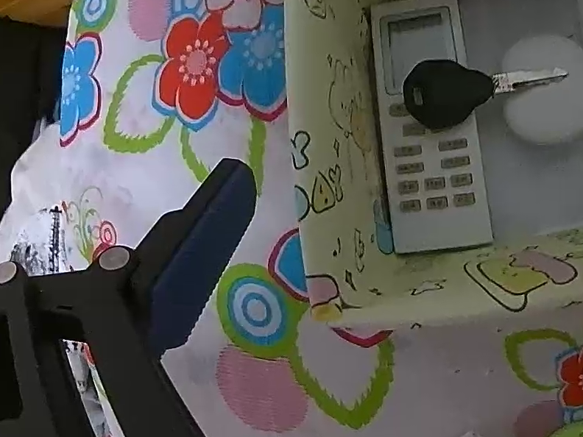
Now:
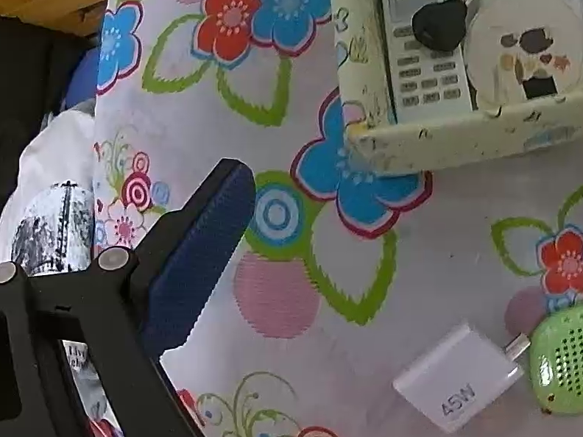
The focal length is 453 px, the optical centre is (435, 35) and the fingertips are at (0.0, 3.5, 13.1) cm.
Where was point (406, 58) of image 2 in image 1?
[405, 147]
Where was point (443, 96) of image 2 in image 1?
[452, 203]
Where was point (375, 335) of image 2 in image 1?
out of view
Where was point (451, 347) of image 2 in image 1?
out of view
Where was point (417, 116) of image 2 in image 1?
[418, 224]
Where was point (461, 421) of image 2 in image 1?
out of view
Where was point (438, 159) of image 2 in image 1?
[443, 269]
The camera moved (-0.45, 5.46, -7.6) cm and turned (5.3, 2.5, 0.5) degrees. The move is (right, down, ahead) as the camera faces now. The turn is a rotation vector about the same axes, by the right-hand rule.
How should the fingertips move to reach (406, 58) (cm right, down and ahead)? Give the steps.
In image 1: (405, 147)
Lens distortion: small
With the camera's turn undone = (405, 147) rotated by (-5.3, -2.5, -0.5) degrees = (385, 194)
Shift in y = 194 - 58 = 136 px
Pixels from centre = 194 - 35 = 159 px
Depth = (focal length * move down - pixels from centre * move ahead) / shift = (453 * 5.46 - 159 * (-7.6)) / 136 = (2473.38 - (-1208.4)) / 136 = 3681.78 / 136 = 27.1 cm
Right of the camera = (x - centre x) * depth / focal length = (406 - 435) * 27.1 / 453 = -1.7 cm
Down from the camera = (y - centre y) * depth / focal length = (58 - 35) * 27.1 / 453 = 1.4 cm
Offset = (right, down, depth) - fingertips = (-1.7, 1.4, 27.1) - (0.0, 3.5, 13.1) = (-1.7, -2.1, 14.0) cm
Would closing now pinch that exact spot? no
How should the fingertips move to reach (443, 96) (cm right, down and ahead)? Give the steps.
In image 1: (452, 203)
Lens distortion: small
With the camera's turn undone = (452, 203) rotated by (-5.3, -2.5, -0.5) degrees = (434, 252)
Shift in y = 252 - 96 = 156 px
Pixels from centre = 252 - 35 = 217 px
Depth = (focal length * move down - pixels from centre * move ahead) / shift = (453 * 5.46 - 217 * (-7.6)) / 156 = (2473.38 - (-1649.2)) / 156 = 4122.58 / 156 = 26.4 cm
Right of the camera = (x - centre x) * depth / focal length = (443 - 435) * 26.4 / 453 = 0.5 cm
Down from the camera = (y - centre y) * depth / focal length = (96 - 35) * 26.4 / 453 = 3.6 cm
Offset = (right, down, depth) - fingertips = (0.5, 3.6, 26.4) - (0.0, 3.5, 13.1) = (0.5, 0.1, 13.3) cm
Would closing now pinch that exact spot? no
